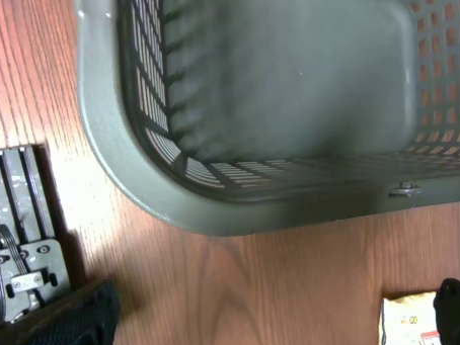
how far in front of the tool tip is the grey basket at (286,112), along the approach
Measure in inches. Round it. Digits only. 14
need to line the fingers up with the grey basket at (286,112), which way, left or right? right
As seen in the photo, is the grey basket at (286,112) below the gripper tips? no
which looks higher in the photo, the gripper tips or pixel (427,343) the gripper tips
